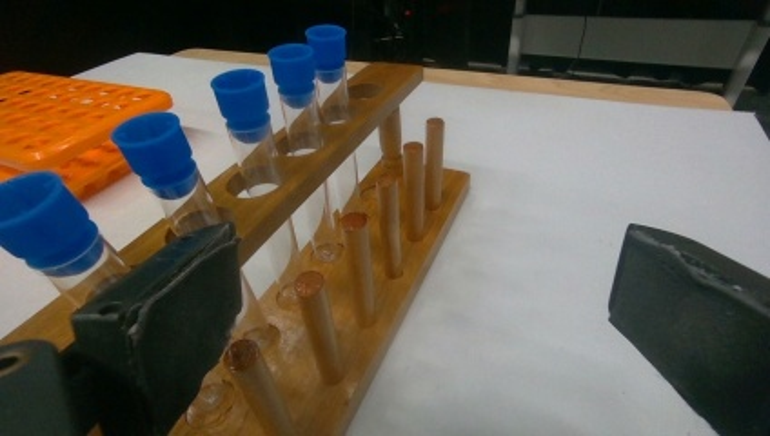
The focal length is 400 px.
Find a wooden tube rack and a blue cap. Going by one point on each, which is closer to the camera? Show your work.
Wooden tube rack: at (322, 404), depth ≈ 15.4 cm
Blue cap: at (151, 140), depth ≈ 9.5 cm
Compare the depths: 9.5 < 15.4
Answer: blue cap
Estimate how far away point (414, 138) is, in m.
0.343
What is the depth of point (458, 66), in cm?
177.1
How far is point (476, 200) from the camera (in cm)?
27.0
